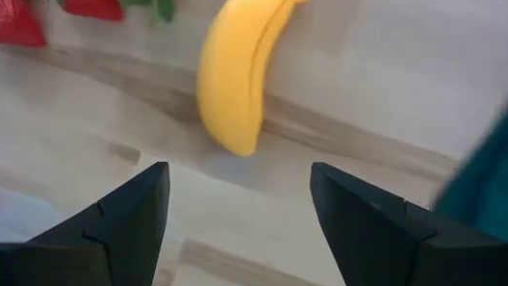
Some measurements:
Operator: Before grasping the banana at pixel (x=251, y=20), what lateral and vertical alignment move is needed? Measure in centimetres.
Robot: Right: 0.5 centimeters, up: 4.8 centimeters.
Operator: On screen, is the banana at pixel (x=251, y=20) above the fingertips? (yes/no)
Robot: Yes.
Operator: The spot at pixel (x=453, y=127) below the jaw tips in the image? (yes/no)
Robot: No.
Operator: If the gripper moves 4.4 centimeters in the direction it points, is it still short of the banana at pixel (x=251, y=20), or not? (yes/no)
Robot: Yes.
